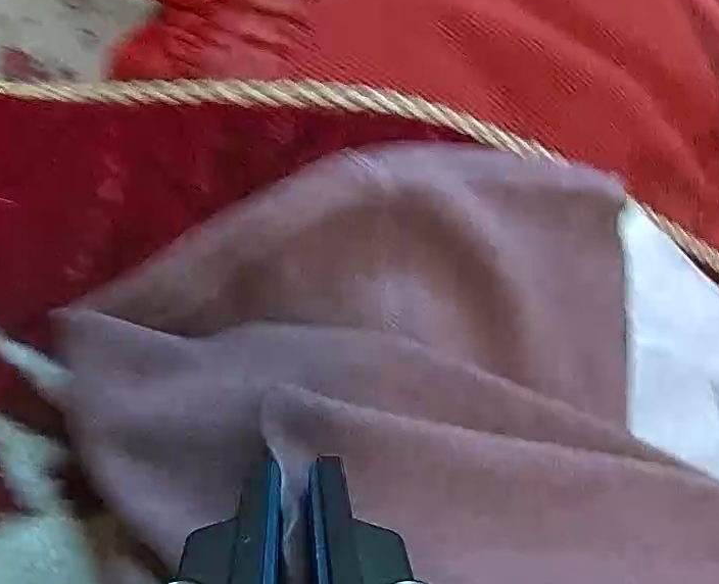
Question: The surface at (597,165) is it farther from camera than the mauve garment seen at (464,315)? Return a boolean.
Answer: True

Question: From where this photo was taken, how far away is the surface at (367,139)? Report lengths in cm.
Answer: 18.1

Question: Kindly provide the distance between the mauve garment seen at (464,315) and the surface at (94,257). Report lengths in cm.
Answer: 10.2

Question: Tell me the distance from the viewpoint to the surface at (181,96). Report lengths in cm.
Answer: 18.3

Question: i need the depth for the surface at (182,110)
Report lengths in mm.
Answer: 180

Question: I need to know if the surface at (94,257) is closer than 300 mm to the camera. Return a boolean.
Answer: True

